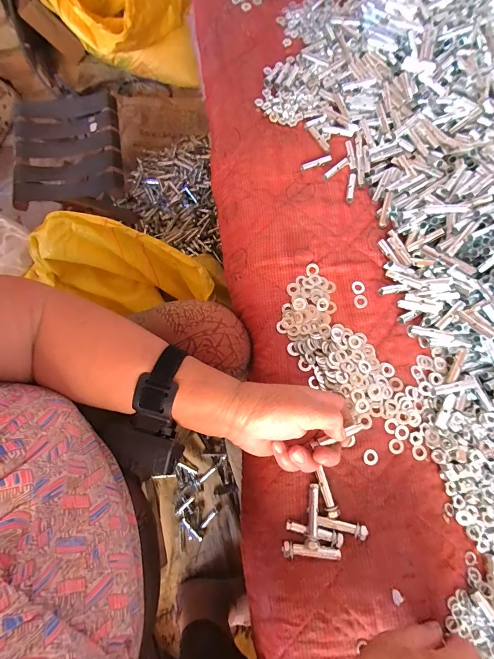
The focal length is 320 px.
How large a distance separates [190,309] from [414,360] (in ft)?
0.869

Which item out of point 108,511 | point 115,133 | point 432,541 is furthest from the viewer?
point 115,133

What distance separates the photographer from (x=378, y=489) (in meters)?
0.330

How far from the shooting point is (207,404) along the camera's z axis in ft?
0.919

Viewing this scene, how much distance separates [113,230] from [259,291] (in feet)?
0.829

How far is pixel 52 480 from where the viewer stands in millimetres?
237

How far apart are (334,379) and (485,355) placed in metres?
0.173

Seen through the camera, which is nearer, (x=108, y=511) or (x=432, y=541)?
(x=108, y=511)

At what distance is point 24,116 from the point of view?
27.92 inches

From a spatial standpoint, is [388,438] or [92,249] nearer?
[388,438]

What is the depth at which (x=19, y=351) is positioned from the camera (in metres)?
0.262

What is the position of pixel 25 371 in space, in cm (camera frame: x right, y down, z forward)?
(-19.4, 3.7, 27.7)

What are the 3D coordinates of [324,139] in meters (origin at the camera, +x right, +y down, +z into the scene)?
(0.107, -0.264, 0.439)

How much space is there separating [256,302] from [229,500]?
0.483 metres

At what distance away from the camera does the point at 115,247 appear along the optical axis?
1.625 feet

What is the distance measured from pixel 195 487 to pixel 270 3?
90.7cm

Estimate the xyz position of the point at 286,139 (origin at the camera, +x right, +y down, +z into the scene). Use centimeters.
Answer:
(5.5, -26.7, 44.3)

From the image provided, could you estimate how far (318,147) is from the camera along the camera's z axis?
437mm

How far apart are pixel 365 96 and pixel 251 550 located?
60.0 cm

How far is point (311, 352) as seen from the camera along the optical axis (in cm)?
36.6

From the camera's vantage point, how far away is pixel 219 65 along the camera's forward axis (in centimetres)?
48.3

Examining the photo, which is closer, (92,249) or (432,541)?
(432,541)

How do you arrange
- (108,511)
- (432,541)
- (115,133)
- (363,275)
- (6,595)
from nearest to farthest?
(6,595), (108,511), (432,541), (363,275), (115,133)
